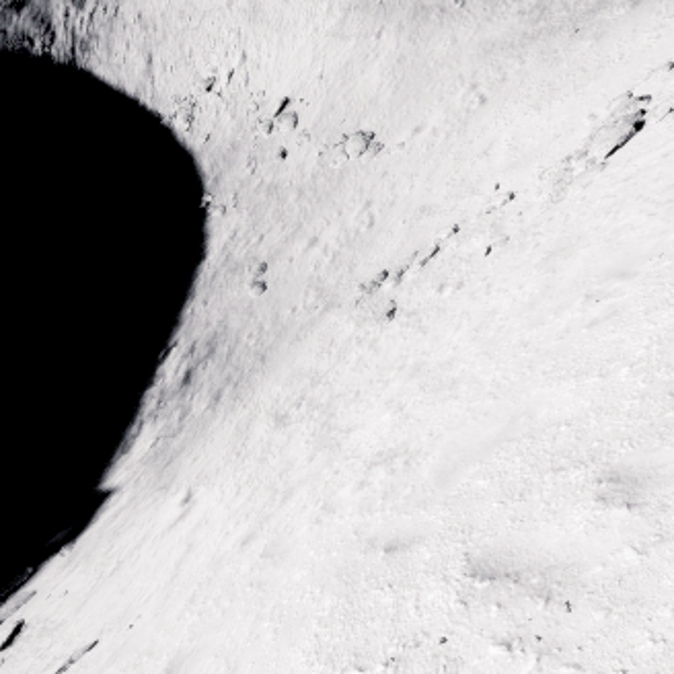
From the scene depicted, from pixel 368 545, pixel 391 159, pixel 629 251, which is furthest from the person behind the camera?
pixel 391 159

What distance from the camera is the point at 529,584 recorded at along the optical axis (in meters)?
4.92

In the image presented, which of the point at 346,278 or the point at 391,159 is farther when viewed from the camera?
the point at 391,159

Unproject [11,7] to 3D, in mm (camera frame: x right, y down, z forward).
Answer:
(-33055, -33657, 60134)

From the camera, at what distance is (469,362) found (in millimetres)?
11956

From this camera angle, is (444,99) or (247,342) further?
(444,99)

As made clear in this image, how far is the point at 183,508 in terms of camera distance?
702 inches

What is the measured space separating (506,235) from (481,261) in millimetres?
1136

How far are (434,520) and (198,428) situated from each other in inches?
695

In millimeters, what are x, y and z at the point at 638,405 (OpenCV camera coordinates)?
(2502, 555, 6238)

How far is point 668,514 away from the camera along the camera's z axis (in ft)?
15.1

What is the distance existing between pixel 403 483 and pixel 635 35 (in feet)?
78.7

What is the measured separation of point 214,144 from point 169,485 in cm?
3478

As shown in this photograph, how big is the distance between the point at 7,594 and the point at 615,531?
61.5 ft

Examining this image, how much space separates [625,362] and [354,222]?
84.2ft

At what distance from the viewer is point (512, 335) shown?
11.4 m

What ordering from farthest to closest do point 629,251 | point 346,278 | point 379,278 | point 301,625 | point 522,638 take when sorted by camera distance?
point 346,278 → point 379,278 → point 629,251 → point 301,625 → point 522,638

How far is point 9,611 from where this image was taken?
17.2 m

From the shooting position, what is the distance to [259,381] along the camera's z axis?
24.1m

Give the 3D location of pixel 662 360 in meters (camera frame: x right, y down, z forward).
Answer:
(2.92, 0.18, 6.73)

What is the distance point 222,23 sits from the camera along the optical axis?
52490mm

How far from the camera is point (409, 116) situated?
1447 inches

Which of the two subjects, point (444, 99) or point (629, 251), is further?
point (444, 99)
